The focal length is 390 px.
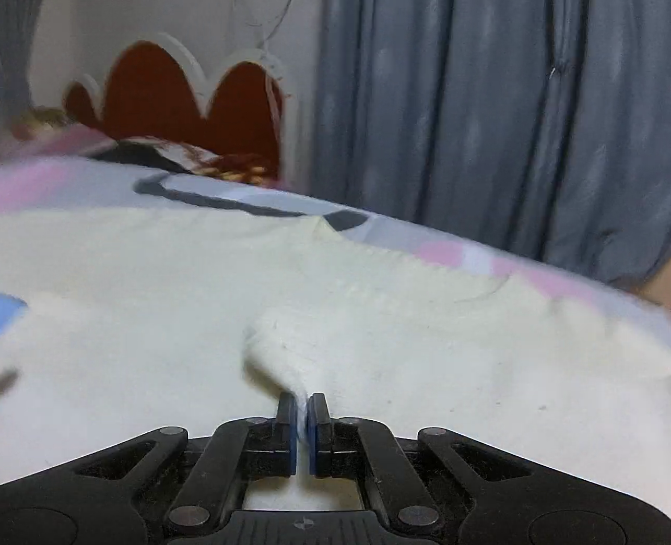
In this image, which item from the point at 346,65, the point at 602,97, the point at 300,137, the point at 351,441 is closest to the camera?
the point at 351,441

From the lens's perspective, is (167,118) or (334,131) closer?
(334,131)

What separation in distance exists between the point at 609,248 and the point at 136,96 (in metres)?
1.760

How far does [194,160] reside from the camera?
3.660 feet

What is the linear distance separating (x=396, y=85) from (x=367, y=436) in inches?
41.83

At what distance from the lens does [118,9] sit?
1.265 m

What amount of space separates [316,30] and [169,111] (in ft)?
2.125

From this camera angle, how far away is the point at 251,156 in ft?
4.050

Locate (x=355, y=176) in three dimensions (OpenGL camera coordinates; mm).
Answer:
(63, 286, -1139)

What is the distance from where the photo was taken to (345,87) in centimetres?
105.6

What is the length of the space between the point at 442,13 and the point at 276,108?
2.002ft

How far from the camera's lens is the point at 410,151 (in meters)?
1.046

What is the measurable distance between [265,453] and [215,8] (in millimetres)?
1540

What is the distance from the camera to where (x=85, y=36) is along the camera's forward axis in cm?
136.8

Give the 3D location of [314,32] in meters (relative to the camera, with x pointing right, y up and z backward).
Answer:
(-0.053, 0.784, -1.096)

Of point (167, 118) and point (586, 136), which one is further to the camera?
point (167, 118)

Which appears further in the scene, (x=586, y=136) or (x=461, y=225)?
(x=461, y=225)

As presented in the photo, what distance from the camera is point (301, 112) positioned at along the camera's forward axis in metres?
1.187

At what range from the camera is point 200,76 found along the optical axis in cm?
125.8

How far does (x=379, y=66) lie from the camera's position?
96.6 centimetres

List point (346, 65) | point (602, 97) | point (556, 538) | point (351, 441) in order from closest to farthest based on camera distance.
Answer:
point (556, 538) → point (351, 441) → point (602, 97) → point (346, 65)

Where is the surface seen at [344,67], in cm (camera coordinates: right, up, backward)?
(3.7, 60.1, -103.1)

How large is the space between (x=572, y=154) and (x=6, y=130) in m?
2.019
